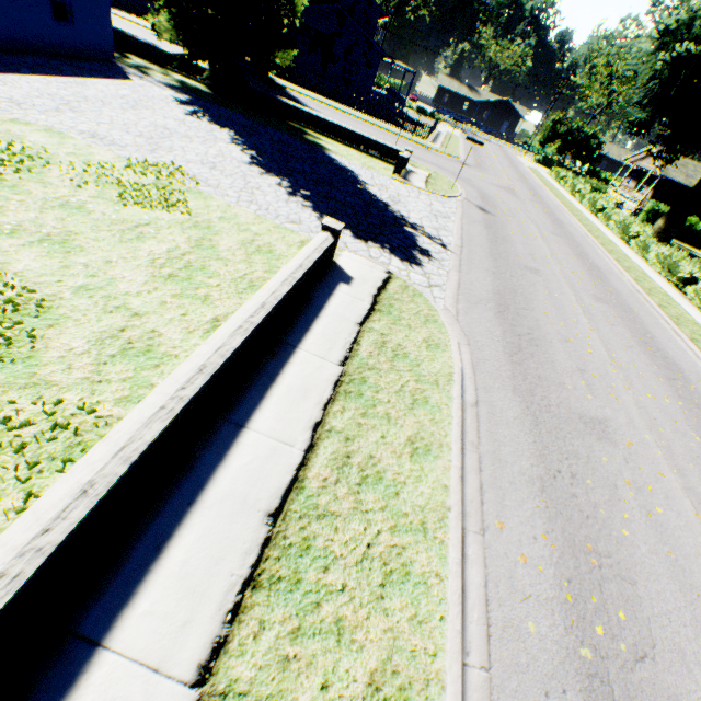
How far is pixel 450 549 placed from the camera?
4039mm

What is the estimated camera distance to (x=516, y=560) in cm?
432

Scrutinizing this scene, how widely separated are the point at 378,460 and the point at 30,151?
33.8 ft

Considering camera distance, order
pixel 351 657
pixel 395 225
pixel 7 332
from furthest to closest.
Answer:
pixel 395 225
pixel 7 332
pixel 351 657

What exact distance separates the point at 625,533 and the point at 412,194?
48.0 ft

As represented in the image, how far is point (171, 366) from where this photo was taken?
4.84 m

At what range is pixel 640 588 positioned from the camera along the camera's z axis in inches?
179

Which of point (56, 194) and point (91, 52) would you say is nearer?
point (56, 194)

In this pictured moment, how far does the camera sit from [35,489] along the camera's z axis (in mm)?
3311

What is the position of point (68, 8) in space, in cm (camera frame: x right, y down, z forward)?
(-1187, -1440, 1475)

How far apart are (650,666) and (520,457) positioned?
2.58 metres

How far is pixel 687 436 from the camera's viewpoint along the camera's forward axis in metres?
7.78

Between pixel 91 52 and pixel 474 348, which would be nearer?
pixel 474 348

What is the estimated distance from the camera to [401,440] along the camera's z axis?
5000 millimetres

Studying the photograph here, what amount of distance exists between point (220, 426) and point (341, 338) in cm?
273

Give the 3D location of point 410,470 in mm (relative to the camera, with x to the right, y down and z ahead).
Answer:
(796, 1599, 4672)

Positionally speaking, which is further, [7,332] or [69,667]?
[7,332]

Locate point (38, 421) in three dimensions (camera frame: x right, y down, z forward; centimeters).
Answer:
(-335, 76, 377)

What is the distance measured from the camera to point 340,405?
512 centimetres

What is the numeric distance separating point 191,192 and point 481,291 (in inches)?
328

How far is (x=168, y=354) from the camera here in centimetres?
497

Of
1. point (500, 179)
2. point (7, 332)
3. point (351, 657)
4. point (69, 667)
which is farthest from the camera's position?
point (500, 179)

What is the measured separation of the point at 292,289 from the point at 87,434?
356cm
